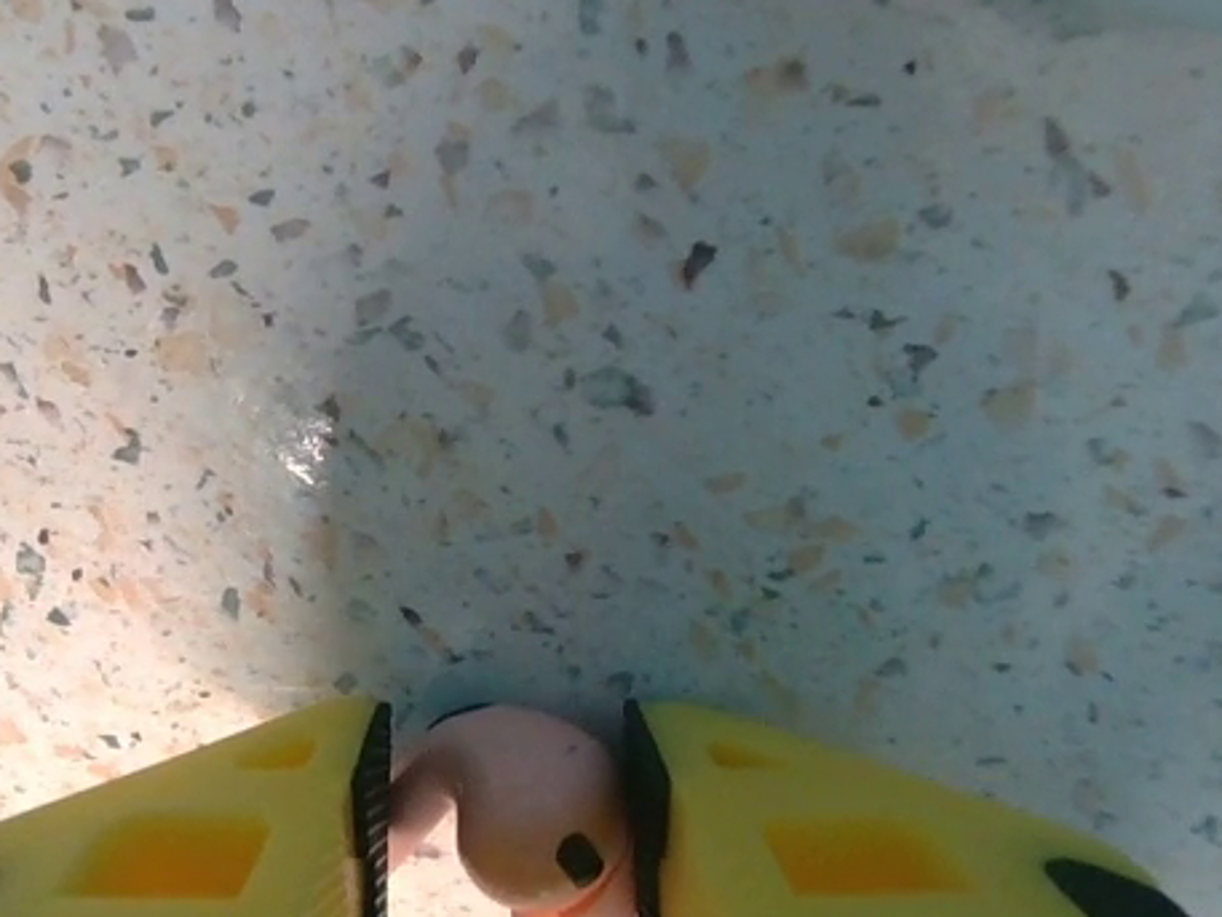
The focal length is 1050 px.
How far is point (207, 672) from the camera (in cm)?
10.0
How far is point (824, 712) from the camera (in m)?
0.09
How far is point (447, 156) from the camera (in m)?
0.08
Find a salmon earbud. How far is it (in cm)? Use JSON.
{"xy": [528, 779], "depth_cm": 8.4}
